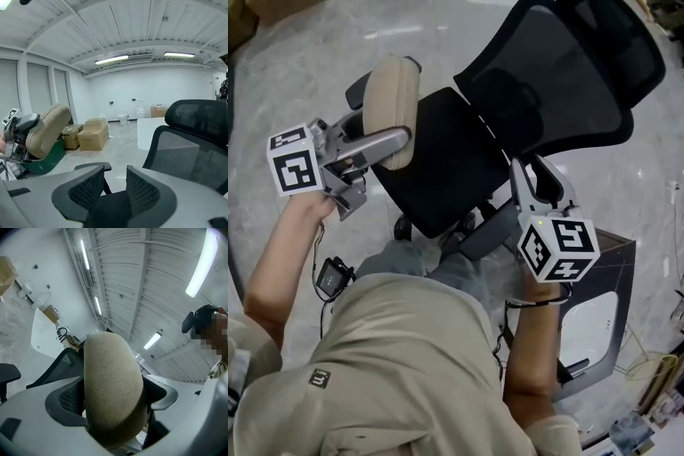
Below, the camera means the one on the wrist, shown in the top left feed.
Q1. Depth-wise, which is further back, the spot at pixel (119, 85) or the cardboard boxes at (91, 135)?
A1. The spot at pixel (119, 85)

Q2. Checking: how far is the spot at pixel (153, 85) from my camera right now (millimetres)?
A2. Roughly 3815 millimetres

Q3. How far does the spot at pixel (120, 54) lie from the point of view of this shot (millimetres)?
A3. Roughly 3125 millimetres

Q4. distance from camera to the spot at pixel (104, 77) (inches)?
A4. Roughly 167.4 inches

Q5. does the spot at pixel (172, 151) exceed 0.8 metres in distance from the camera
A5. No

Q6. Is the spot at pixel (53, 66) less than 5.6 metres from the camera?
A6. Yes

